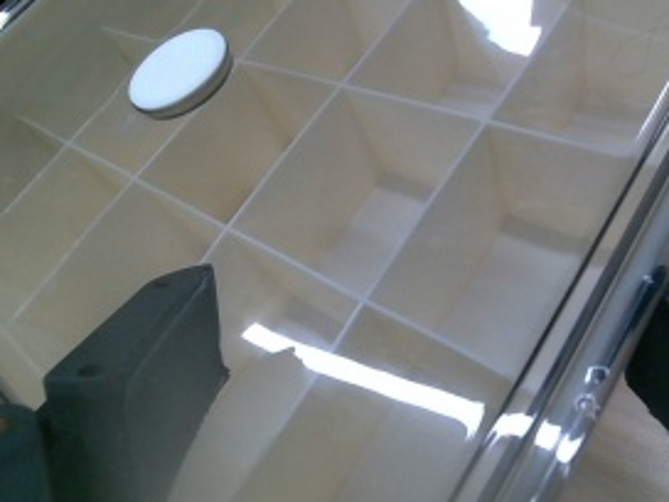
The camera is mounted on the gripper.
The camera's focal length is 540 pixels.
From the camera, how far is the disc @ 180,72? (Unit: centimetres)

Its depth is about 16.6 cm.

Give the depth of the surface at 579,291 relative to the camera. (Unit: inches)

Approximately 3.1 in.

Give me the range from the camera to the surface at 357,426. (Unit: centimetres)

Approximately 15.3 cm.

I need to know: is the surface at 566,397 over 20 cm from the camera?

No

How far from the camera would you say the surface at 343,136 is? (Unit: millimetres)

The surface at 343,136 sits about 189 mm away.

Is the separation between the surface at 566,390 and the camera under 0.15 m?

Yes

